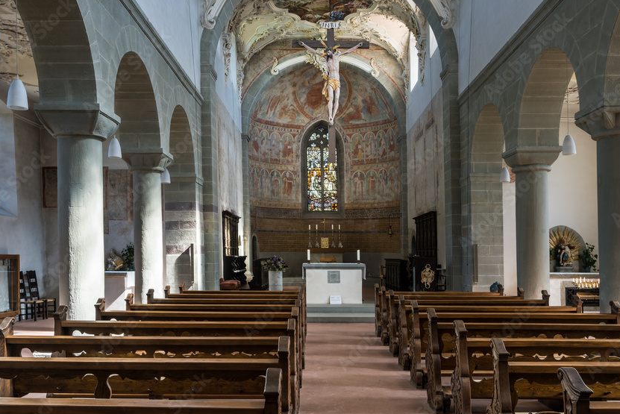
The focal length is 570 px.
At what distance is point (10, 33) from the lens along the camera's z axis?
1039cm

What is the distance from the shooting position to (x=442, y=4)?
13.2 metres

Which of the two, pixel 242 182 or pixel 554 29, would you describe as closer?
pixel 554 29

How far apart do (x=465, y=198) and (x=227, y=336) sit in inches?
351

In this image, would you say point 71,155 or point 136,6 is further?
point 136,6

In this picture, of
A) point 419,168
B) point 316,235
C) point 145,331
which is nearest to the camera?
point 145,331

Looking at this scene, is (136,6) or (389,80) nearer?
(136,6)

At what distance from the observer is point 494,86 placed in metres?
10.4

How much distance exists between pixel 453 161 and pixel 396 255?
929cm

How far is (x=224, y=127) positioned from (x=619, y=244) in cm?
1191

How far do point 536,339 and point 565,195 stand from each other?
12210 millimetres

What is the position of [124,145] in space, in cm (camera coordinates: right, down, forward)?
(-319, -106, 993)

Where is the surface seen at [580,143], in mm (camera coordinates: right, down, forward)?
(7150, -1679, 15037)

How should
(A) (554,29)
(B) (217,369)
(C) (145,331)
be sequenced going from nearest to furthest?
(B) (217,369)
(C) (145,331)
(A) (554,29)

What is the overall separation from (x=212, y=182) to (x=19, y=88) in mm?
7936

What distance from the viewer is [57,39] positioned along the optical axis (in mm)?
6332

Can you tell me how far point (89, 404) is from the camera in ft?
8.06

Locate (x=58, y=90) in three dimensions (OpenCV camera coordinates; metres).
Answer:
(-2.81, -1.30, 6.48)

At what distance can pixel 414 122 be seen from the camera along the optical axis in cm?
1887

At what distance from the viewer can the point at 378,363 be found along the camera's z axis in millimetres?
7394

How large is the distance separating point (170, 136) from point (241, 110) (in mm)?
8686

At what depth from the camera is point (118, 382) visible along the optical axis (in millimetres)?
3589

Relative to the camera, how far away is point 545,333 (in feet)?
16.3
